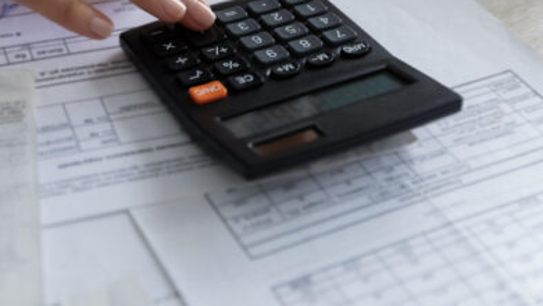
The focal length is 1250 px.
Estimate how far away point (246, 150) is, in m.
0.512
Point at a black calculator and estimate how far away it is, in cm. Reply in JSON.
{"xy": [282, 82], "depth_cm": 55.2}
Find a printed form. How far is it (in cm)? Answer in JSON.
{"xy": [82, 71], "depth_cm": 58.4}
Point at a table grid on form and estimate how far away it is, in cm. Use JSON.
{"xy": [402, 170], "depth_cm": 53.4}
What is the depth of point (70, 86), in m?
0.574
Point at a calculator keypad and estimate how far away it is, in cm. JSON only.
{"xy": [254, 46], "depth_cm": 57.0}
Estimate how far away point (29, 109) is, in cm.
55.7
